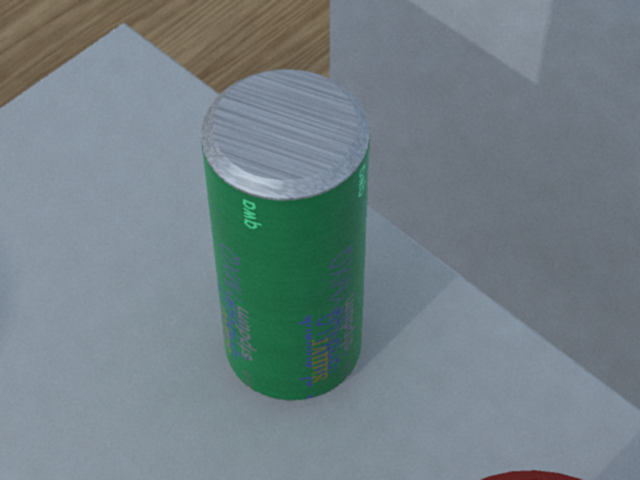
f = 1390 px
| depth to the can at <288, 229> | 17.1 inches |
| real distance the can at <288, 229> to pixel <616, 139> | 11.8 inches |
| pixel <225, 161> observed depth | 16.8 inches |
| farther item, pixel <225, 247> vs pixel <85, 365> | pixel <85, 365> |
| pixel <616, 139> distance to camera | 27.0 inches |
| pixel <344, 129> depth estimate | 17.0 inches |
| pixel <266, 19> camera depth | 72.7 inches |
